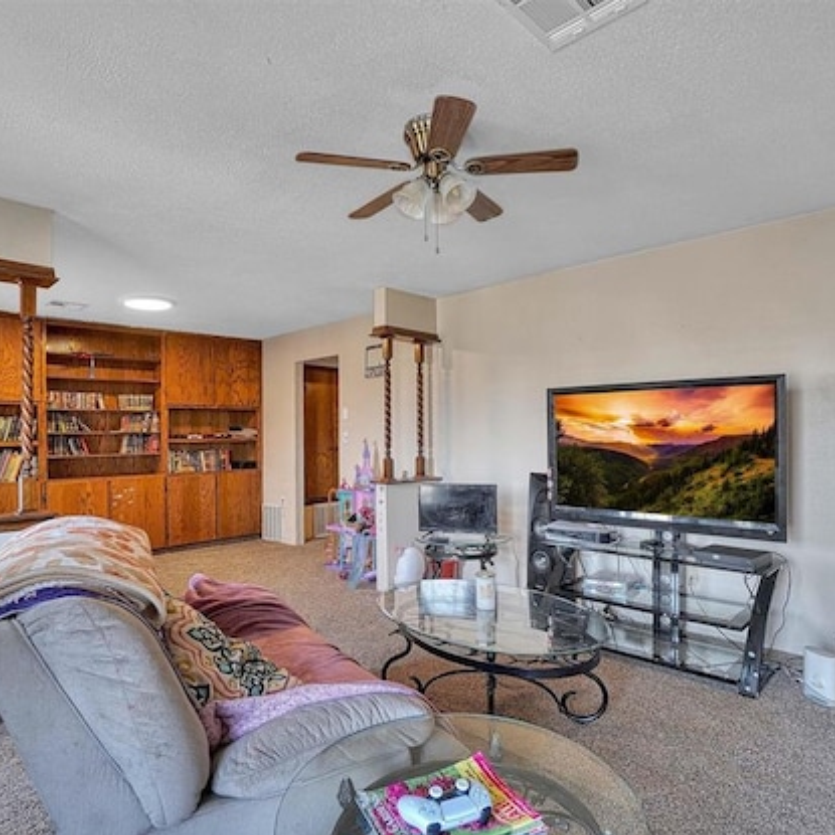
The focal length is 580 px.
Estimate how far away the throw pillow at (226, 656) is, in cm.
150.4
